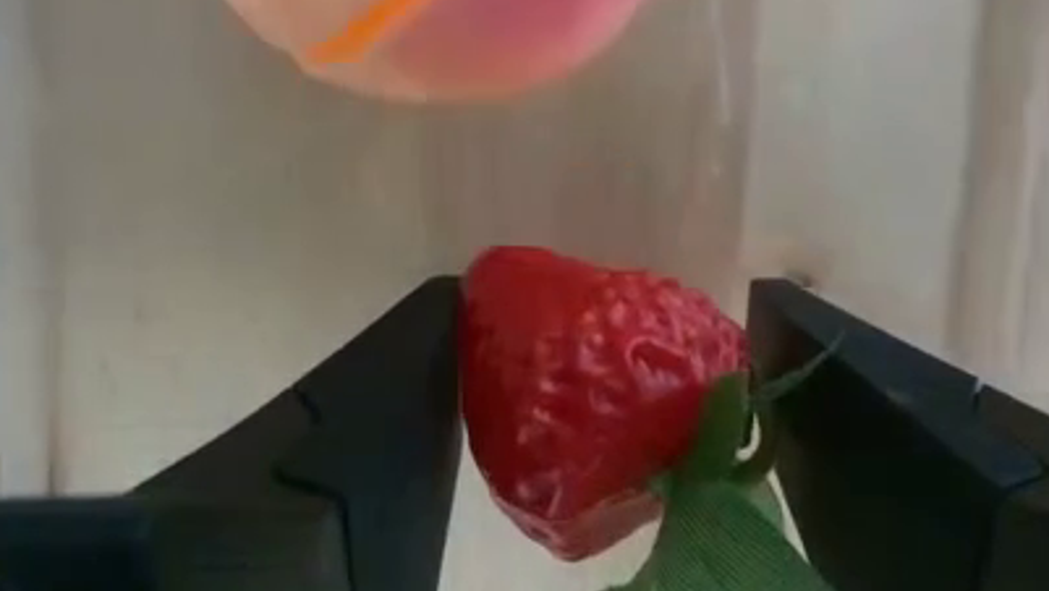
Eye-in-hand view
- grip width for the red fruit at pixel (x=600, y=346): 0.027 m
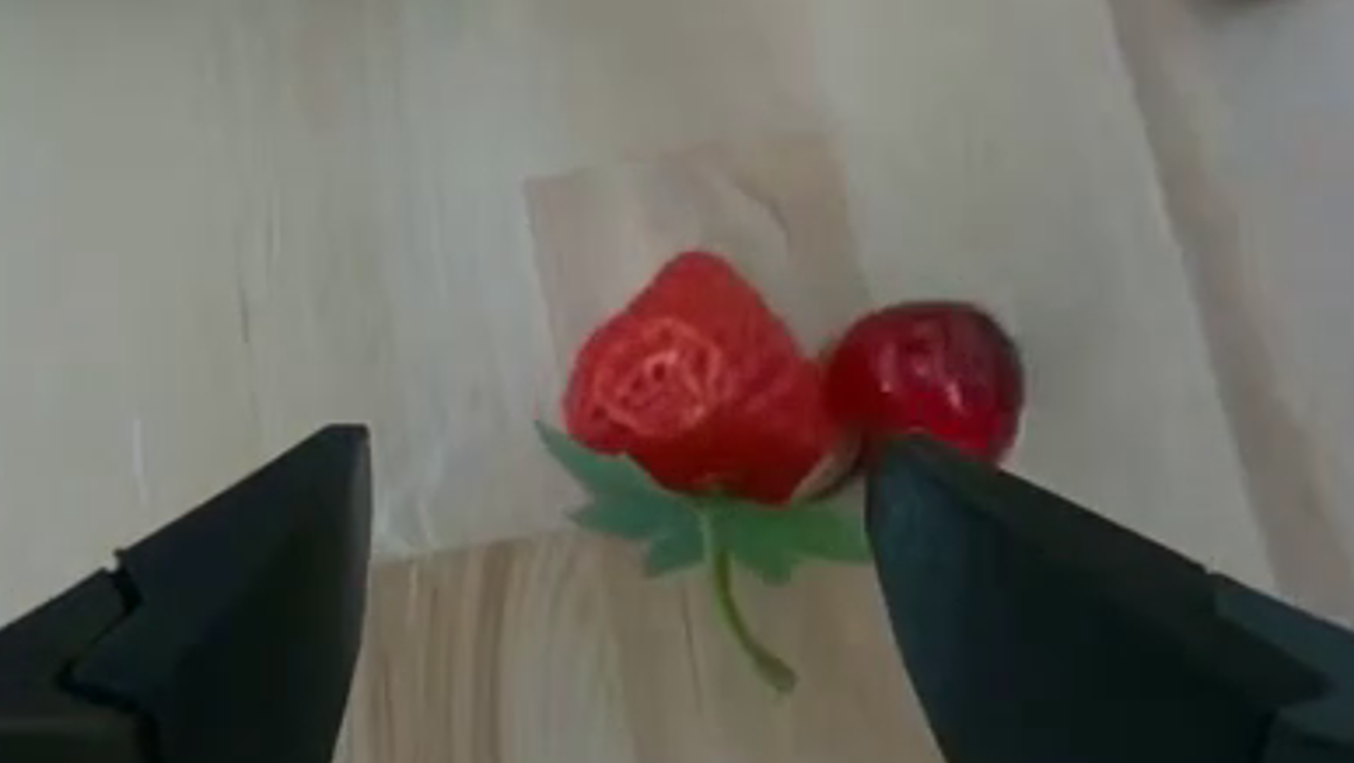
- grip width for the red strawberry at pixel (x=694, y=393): 0.029 m
